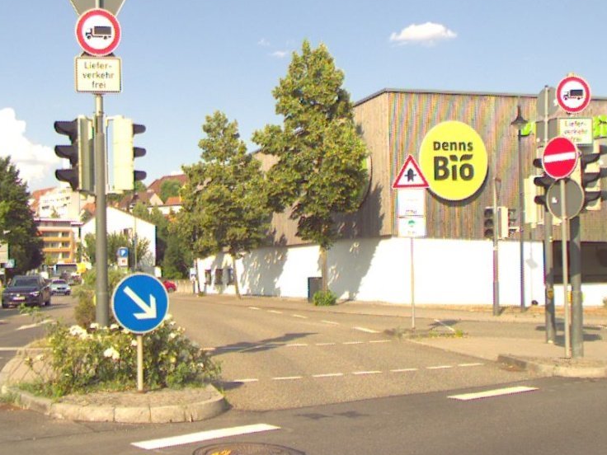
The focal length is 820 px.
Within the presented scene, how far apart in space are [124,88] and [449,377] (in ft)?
18.6

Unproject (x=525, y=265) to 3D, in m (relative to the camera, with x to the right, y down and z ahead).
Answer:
(8.73, 1.47, 34.49)

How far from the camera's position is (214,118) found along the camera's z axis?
42.9 meters

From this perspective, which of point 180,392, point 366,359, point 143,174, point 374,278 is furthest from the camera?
point 374,278

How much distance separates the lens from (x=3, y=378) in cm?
984

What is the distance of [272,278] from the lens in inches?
1797

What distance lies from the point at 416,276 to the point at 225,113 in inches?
587

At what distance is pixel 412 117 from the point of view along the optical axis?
3287 centimetres

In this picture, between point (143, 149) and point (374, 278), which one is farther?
point (374, 278)

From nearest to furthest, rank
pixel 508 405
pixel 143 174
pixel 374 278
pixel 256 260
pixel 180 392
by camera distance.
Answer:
1. pixel 180 392
2. pixel 508 405
3. pixel 143 174
4. pixel 374 278
5. pixel 256 260

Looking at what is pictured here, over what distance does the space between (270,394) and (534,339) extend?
9.61 m

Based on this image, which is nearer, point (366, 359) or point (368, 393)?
point (368, 393)

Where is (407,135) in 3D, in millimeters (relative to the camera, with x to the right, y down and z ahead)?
(3865, -3375, 32701)

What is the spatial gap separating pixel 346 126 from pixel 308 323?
11.3m

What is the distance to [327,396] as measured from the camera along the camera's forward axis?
930cm

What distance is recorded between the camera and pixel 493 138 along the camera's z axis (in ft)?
112

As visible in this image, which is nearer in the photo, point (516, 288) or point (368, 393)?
point (368, 393)

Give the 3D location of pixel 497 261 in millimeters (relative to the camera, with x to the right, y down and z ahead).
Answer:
(7557, 1324, 33973)

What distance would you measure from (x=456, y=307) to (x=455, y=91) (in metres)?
9.35

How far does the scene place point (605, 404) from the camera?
9.52 m

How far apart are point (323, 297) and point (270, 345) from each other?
16.5m

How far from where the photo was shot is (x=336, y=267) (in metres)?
37.6

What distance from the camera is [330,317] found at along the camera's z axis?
2374 centimetres
